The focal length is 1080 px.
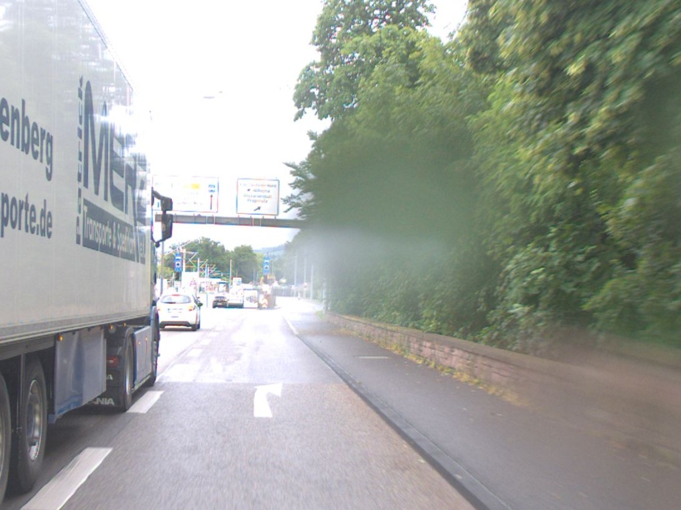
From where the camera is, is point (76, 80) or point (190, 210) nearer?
point (76, 80)

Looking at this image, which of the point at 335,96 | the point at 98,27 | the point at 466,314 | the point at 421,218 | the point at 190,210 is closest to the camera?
the point at 98,27

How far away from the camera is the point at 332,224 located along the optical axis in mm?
43113

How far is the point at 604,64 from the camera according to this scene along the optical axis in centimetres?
1057

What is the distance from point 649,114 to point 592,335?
5355mm

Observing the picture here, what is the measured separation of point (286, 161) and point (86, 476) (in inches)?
1831

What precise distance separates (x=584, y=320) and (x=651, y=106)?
6.78 metres

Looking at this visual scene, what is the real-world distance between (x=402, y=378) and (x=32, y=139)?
1193 centimetres

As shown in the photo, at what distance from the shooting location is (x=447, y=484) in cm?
884

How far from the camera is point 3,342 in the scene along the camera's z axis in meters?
6.48

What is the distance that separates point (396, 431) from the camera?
12.2m

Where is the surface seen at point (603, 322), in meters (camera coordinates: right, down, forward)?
(3.66, 0.91, 15.34)

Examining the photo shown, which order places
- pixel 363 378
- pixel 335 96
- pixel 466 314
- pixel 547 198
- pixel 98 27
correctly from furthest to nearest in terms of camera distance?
1. pixel 335 96
2. pixel 466 314
3. pixel 363 378
4. pixel 547 198
5. pixel 98 27

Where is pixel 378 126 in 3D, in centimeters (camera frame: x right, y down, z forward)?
(92, -302, 2708)

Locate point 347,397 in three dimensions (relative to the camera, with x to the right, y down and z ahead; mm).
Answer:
(97, 2003, 15964)

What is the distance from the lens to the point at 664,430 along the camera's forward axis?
9.96 meters

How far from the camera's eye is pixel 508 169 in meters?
18.6

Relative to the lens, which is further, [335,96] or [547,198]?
[335,96]

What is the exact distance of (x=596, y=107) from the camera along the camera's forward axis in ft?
35.9

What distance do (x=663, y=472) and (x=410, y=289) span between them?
20.9m

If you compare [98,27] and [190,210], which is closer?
[98,27]

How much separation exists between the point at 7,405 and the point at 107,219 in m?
4.28

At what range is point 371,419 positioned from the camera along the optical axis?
1323cm
